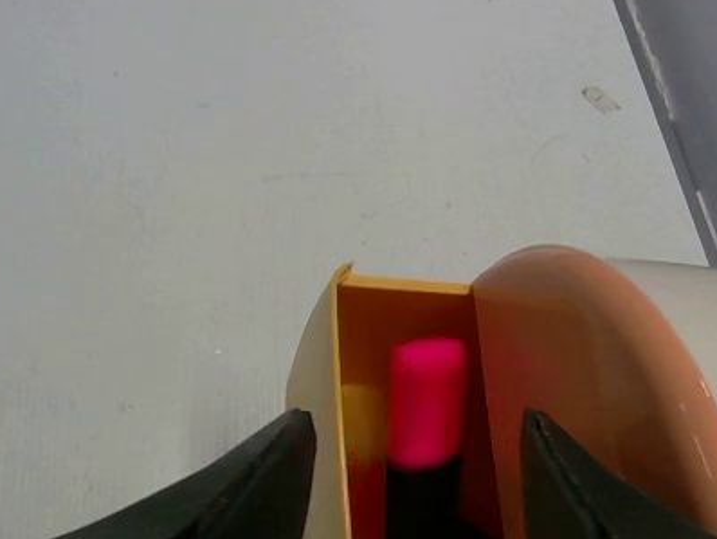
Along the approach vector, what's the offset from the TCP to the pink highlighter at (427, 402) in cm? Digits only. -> 3.2
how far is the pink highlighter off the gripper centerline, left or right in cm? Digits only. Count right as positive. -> 0.1
